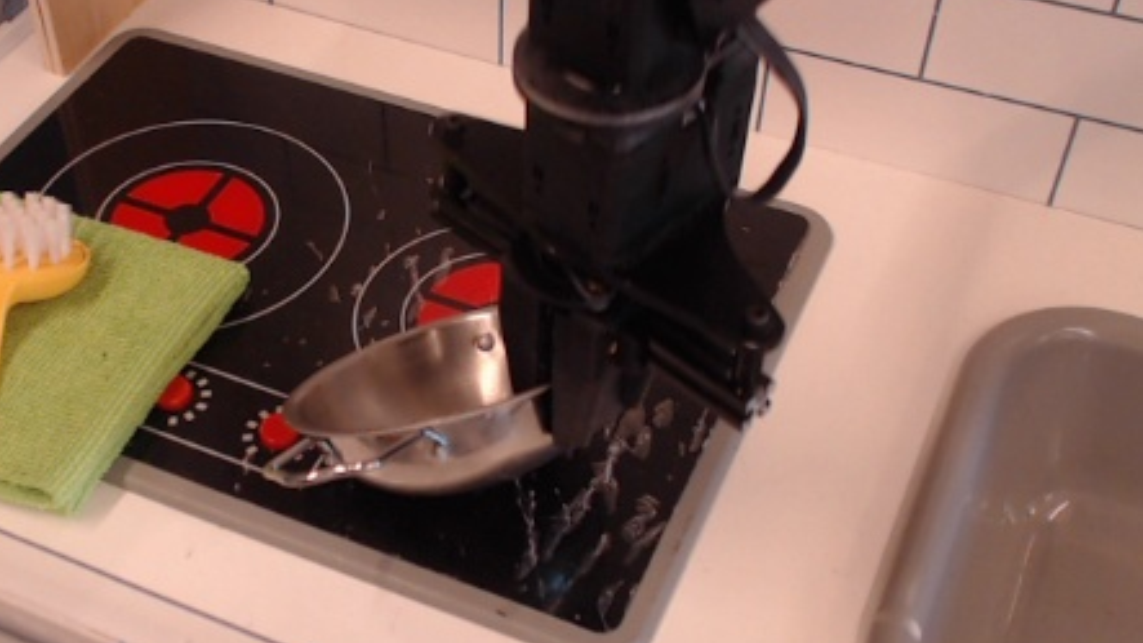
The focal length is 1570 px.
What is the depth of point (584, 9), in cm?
31.2
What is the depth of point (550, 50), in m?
0.327
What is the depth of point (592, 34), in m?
0.315
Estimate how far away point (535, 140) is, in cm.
34.9
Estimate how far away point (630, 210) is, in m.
0.345
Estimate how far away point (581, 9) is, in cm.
31.3
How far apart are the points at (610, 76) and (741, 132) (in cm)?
5.5
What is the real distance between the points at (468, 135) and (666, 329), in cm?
6.8
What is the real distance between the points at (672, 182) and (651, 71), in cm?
3.9
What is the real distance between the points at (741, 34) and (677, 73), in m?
0.022
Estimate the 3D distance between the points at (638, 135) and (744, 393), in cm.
6.5
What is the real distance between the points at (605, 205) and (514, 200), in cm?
5.2
